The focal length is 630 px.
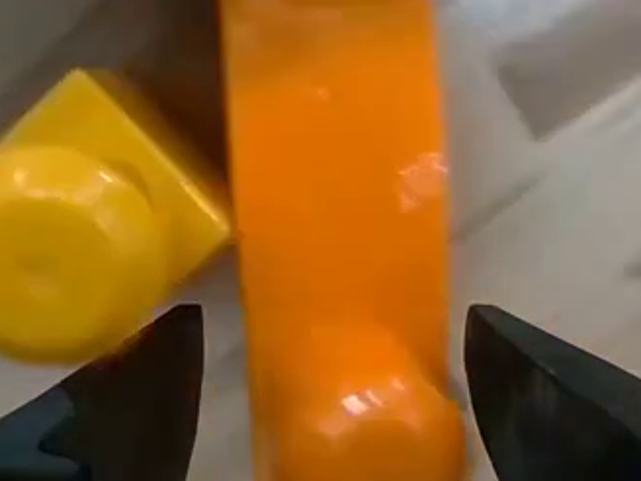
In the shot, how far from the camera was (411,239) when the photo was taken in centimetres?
9.2

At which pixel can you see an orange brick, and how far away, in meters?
(339, 163), 0.089 meters

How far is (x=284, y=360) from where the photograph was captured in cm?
9.3

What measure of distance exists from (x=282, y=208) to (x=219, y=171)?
0.034 metres

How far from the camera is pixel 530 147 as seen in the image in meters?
0.132

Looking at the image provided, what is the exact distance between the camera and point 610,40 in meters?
0.128

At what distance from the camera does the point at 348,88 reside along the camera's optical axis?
88 millimetres

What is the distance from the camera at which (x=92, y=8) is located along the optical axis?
11.3 cm

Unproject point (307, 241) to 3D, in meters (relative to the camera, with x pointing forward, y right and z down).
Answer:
(0.090, -0.002, 0.000)

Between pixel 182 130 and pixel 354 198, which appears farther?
pixel 182 130

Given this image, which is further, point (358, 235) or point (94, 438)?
point (358, 235)

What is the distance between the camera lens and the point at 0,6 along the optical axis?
111 mm

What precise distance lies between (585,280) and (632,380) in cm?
6.5

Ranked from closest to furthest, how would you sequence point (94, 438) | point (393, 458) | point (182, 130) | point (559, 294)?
1. point (94, 438)
2. point (393, 458)
3. point (182, 130)
4. point (559, 294)

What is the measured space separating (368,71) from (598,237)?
0.251 ft

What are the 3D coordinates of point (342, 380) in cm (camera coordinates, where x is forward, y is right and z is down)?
(8.6, 0.3, 1.9)

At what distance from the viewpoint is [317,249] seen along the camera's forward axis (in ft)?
0.298

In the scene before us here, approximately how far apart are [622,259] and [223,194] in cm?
9.2
